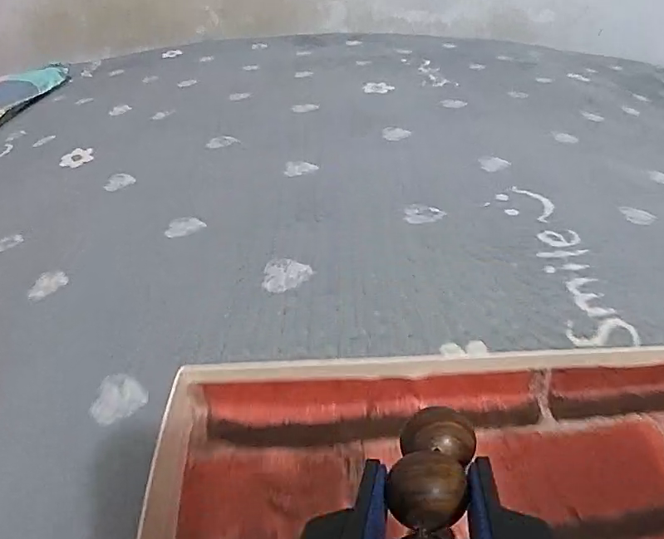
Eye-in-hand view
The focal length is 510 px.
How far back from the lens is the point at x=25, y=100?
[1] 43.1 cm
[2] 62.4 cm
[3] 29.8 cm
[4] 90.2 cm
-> 4
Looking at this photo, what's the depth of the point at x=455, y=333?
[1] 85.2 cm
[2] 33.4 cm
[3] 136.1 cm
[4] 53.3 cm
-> 2
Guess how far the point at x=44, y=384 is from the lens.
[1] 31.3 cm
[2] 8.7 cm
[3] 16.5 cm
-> 1
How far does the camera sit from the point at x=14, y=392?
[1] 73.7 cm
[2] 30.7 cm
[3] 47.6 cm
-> 2
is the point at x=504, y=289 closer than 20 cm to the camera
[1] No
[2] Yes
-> 1
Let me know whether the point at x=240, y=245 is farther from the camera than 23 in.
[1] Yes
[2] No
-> 2
